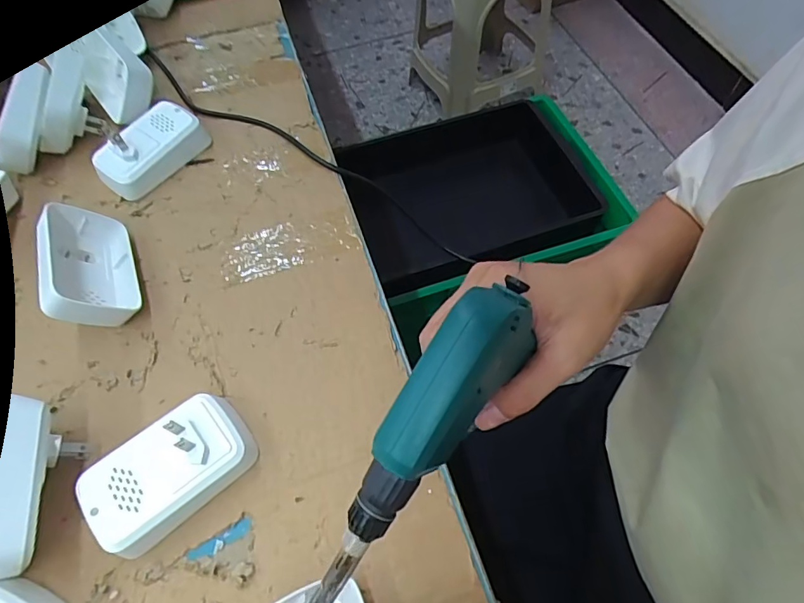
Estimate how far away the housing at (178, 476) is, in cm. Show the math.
Edge pixels: (89, 530), (242, 419)
True span ≈ 11.3 cm
Span in pixels = √((242 − 89)² + (530 − 419)²) = 189 px
Focal length ≈ 490 px
Distance = focal length × true span / span in pixels = 490 × 11.3 / 189 = 29.3 cm
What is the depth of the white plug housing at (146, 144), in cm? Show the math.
Edge pixels: (105, 184), (195, 115)
True span ≈ 9.9 cm
Span in pixels = √((195 − 105)² + (184 − 115)²) = 113 px
Distance = focal length × true span / span in pixels = 490 × 9.9 / 113 = 42.9 cm
